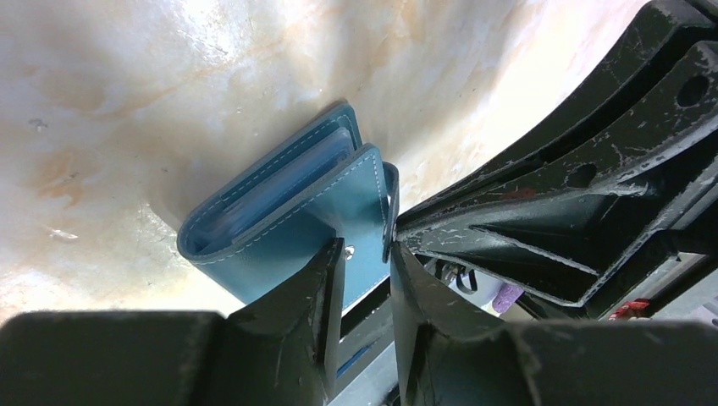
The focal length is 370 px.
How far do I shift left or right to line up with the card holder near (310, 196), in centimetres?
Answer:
The TCP must translate sideways to align with the card holder near (310, 196), by 1.8 cm to the left.
